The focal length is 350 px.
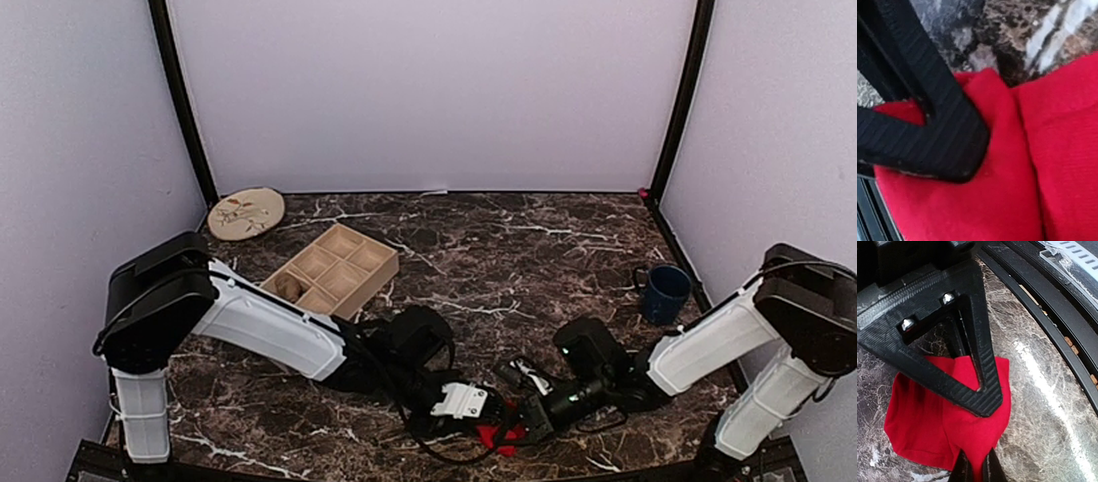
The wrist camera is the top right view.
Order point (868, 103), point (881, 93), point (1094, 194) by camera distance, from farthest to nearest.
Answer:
1. point (868, 103)
2. point (881, 93)
3. point (1094, 194)

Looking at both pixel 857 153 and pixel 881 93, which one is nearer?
pixel 857 153

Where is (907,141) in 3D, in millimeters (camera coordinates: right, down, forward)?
(-15, 4, 74)

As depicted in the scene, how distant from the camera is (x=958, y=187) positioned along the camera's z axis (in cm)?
8.0

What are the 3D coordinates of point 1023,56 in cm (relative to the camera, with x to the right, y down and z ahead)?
(1.2, -1.6, 8.8)

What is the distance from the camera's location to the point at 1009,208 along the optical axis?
0.245ft

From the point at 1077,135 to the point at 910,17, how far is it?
47 mm

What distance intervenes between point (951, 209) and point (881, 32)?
0.145 feet

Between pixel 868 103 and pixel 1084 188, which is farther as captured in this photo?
pixel 868 103

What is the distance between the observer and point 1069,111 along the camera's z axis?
0.236 feet

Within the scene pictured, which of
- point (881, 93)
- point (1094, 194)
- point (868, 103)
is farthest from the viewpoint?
point (868, 103)

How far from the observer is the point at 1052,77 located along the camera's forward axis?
76 millimetres

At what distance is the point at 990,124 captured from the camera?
84mm

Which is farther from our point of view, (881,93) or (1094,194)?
(881,93)

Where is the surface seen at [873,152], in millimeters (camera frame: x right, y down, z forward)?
(-21, 7, 70)

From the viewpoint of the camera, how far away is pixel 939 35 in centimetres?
11.8

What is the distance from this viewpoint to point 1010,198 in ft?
0.25

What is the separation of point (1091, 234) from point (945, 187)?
1.36 inches

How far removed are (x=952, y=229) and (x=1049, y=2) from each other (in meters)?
0.06

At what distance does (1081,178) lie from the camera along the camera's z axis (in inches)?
2.74

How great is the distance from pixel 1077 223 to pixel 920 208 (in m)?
0.04

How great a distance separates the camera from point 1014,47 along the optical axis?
0.296ft

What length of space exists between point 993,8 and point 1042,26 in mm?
20
